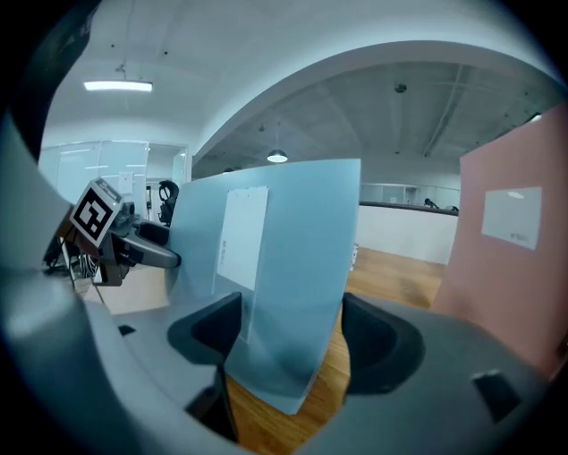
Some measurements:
Check whether the distance from the camera to the point at x=241, y=210 is below 190 millimetres. Reply YES or NO.
YES

Which object lies further away from the lens, the point at x=197, y=287 or the point at x=288, y=331?
The point at x=197, y=287

how far past the point at x=351, y=341 is the point at x=225, y=249, depth-wise
In millimetres, please. A rough figure will do.
53 millimetres

Determine whether the point at x=363, y=164 is located at a distance greater than 3700 millimetres from the camera. Reply YES or NO.
YES

